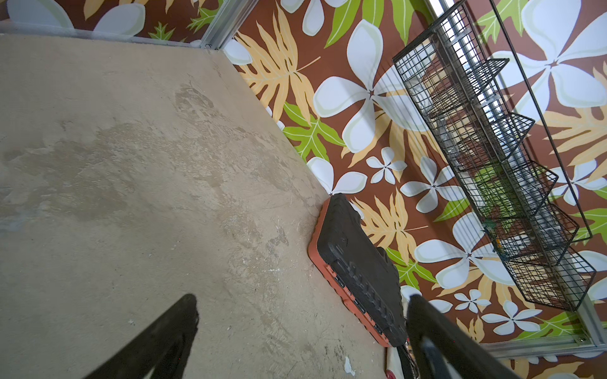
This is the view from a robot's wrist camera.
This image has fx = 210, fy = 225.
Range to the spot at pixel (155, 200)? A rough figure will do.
0.23m

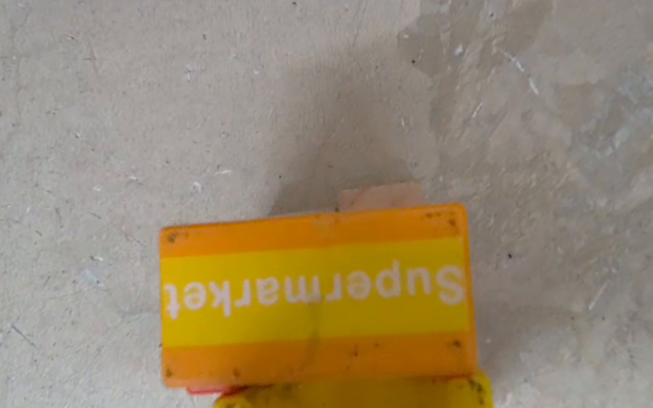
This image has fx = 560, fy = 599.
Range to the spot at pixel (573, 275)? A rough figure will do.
0.17m

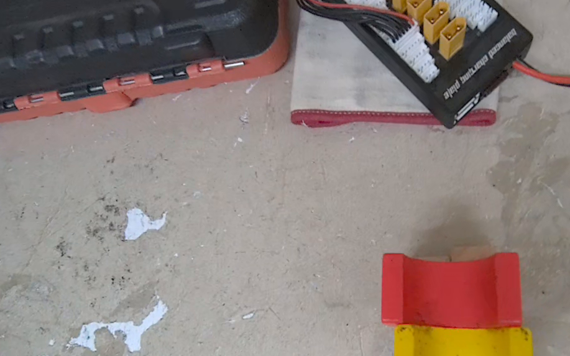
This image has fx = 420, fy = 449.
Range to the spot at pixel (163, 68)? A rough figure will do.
0.30m

